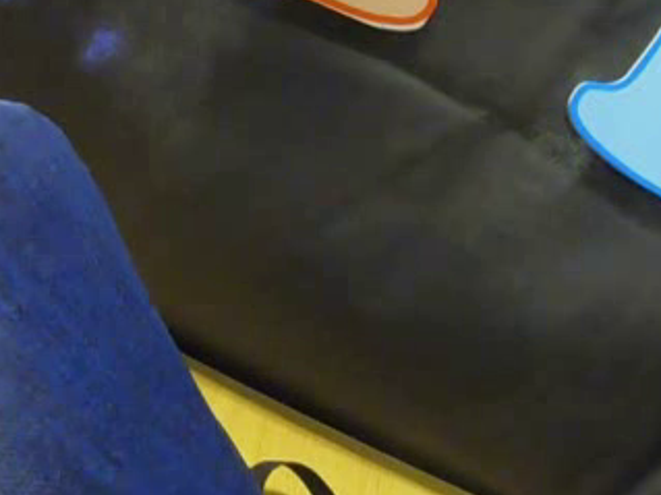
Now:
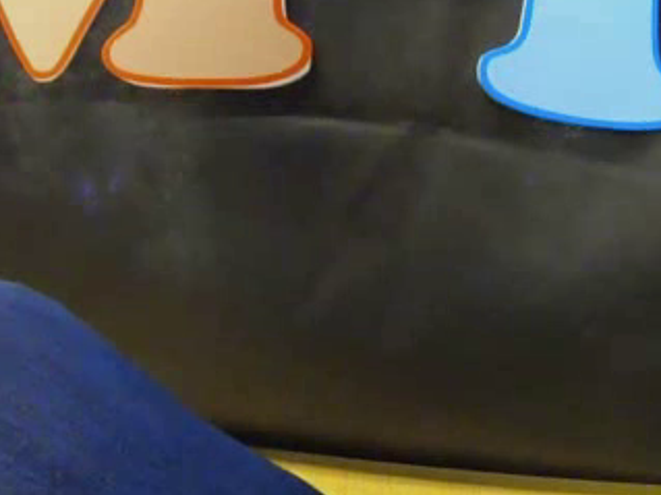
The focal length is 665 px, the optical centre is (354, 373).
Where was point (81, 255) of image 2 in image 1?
[110, 116]
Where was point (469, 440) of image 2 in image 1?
[390, 423]
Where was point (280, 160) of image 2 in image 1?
[350, 99]
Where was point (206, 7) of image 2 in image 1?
out of view
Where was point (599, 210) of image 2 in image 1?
[612, 259]
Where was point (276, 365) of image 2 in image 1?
[246, 290]
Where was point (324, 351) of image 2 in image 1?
[298, 292]
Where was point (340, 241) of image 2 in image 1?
[366, 196]
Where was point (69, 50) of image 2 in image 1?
out of view
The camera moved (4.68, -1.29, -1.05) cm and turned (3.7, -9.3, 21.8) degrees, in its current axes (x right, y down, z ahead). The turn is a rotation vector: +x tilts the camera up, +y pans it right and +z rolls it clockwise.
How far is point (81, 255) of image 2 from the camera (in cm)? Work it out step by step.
In image 1: (110, 116)
Lens distortion: too large to triangulate
Estimated depth ≈ 50.5 cm
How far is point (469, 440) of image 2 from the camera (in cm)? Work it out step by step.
In image 1: (390, 423)
Lens distortion: too large to triangulate
Estimated depth ≈ 58.0 cm
